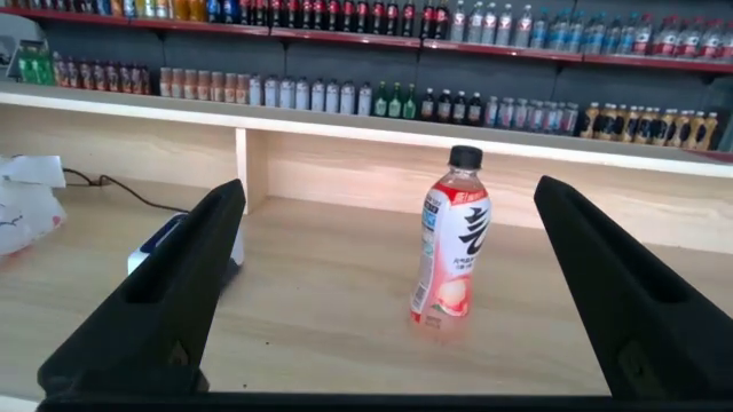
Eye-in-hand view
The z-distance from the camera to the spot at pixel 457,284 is 0.35 meters.
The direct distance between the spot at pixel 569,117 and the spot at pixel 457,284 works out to 1.81 meters.
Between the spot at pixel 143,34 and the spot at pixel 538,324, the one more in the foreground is the spot at pixel 538,324.
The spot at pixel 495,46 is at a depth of 1.80 meters.
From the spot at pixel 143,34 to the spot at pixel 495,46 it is 1.98 meters.
